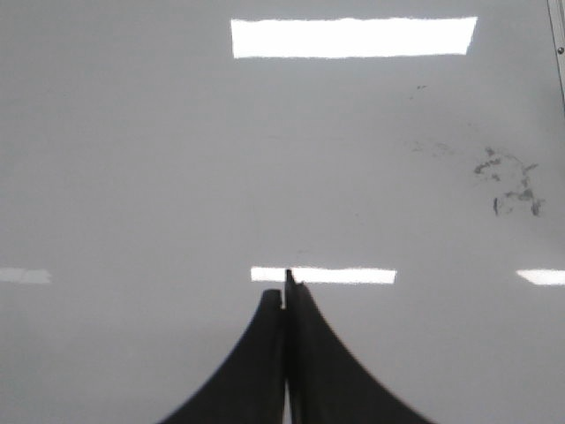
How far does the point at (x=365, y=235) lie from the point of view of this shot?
About 34.6 centimeters
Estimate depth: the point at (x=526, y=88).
About 36.5 centimeters
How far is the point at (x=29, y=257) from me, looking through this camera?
About 35.3 centimeters
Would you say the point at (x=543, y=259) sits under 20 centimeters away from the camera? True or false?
False
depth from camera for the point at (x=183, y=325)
About 33.7 centimeters
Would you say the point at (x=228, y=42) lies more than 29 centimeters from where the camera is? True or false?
True
